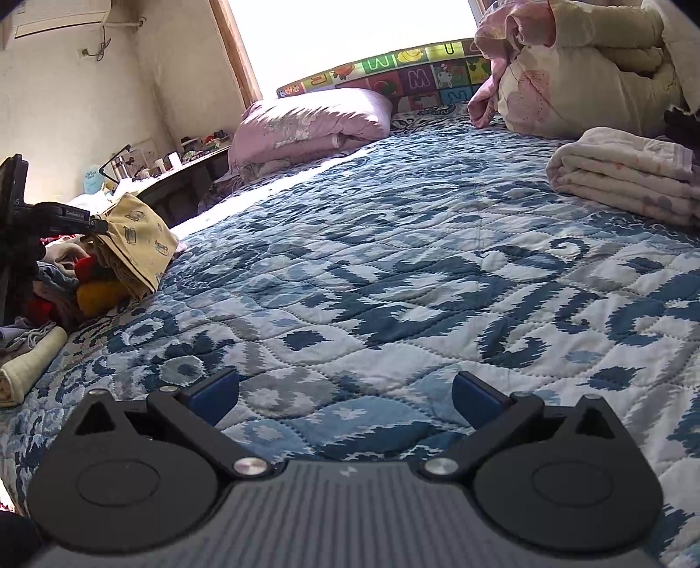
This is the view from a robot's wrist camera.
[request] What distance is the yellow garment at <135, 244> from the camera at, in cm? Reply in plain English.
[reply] 45.2 centimeters or so.
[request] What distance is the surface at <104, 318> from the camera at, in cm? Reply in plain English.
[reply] 45.8 centimeters or so.
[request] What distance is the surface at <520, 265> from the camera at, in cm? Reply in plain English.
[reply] 24.3 centimeters or so.
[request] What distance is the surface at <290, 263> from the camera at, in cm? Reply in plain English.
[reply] 37.6 centimeters or so.
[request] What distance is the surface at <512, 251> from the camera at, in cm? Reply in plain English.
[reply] 26.6 centimeters or so.
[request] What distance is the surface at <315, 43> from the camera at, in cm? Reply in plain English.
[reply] 140.9 centimeters or so.
